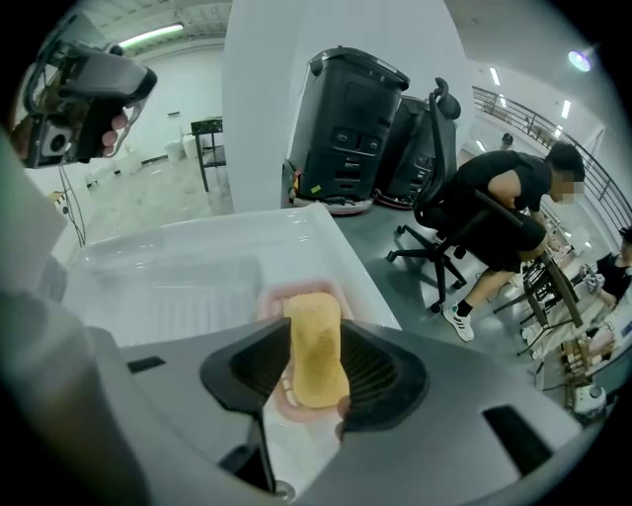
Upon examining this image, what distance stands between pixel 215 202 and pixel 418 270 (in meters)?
2.072

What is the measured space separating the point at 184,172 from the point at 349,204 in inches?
109.49

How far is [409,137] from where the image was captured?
956 millimetres

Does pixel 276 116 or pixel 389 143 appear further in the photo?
pixel 389 143

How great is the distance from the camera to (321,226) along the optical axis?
0.228 metres

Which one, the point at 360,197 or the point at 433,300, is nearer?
the point at 433,300

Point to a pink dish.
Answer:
(296, 410)

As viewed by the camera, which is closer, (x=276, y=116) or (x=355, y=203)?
(x=276, y=116)

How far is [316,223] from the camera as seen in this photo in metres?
0.231

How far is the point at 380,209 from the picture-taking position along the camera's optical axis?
1342 mm

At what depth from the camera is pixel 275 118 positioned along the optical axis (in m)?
0.441

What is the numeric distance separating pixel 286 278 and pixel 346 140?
884 millimetres

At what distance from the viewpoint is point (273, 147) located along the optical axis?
1.733ft

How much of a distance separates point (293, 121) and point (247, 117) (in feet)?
2.260

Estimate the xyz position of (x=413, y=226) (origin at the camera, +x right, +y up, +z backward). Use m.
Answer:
(0.943, 0.210, -1.263)

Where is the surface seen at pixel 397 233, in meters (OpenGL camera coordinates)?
(0.684, 0.124, -1.132)

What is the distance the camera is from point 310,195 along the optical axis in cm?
96.2

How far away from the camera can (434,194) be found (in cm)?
59.5

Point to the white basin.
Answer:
[178,262]
